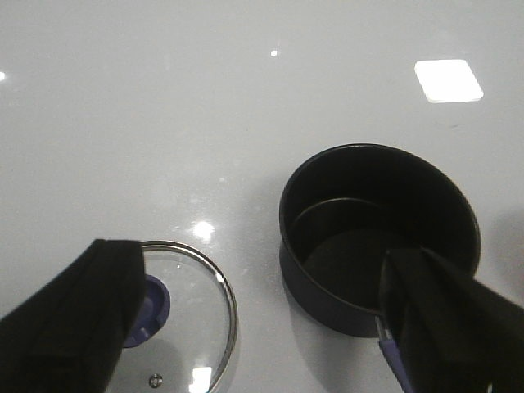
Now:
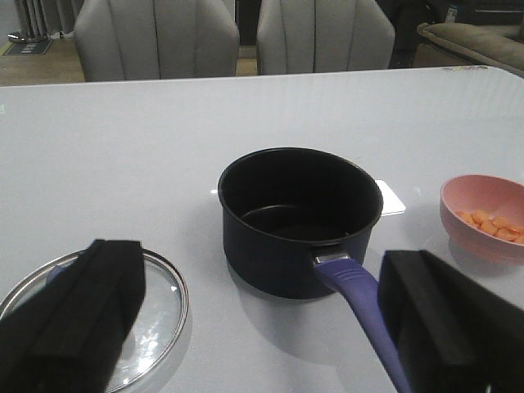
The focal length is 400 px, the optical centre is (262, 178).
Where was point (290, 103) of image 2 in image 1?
[377, 27]
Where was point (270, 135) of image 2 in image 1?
[347, 80]
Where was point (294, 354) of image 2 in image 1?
out of view
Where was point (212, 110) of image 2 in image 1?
[281, 33]
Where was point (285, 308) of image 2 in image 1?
[338, 340]
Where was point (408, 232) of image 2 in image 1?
[497, 253]
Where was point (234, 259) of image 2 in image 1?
[289, 278]
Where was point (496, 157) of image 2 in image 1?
out of view
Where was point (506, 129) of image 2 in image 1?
out of view
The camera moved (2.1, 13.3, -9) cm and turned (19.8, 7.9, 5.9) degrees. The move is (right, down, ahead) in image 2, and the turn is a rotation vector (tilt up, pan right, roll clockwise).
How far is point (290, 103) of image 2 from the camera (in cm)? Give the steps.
Match in image 1: (377, 27)
Lens distortion: small
Corrected for the turn = (377, 27) rotated by (-19.8, -7.9, -5.9) degrees = (305, 167)
Parallax in y = 167 - 103 = 64 px
Pixels from centre = 167 - 178 = -11 px
Depth = (focal length * move down - pixels from centre * move ahead) / parallax = (400 * 13.3 - (-11) * (-9)) / 64 = (5320 - 99) / 64 = 5221 / 64 = 81.6 cm
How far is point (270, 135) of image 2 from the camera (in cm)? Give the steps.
Match in image 1: (347, 80)
Lens distortion: small
Corrected for the turn = (347, 80) rotated by (-19.8, -7.9, -5.9) degrees = (286, 216)
Parallax in y = 216 - 135 = 81 px
Pixels from centre = 216 - 178 = 38 px
Depth = (focal length * move down - pixels from centre * move ahead) / parallax = (400 * 13.3 - 38 * (-9)) / 81 = (5320 - (-342)) / 81 = 5662 / 81 = 69.9 cm
